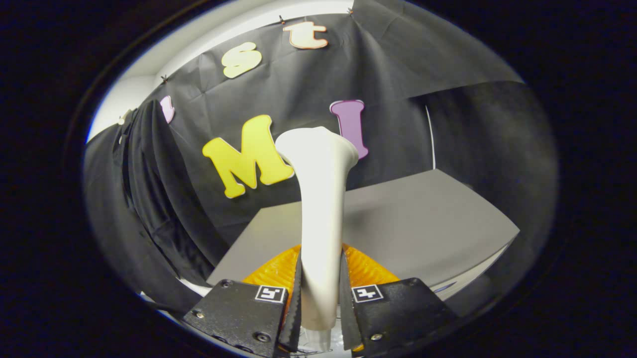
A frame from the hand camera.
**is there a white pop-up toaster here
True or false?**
false

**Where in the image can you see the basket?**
not in this picture

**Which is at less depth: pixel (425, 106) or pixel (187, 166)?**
pixel (425, 106)

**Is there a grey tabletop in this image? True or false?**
true

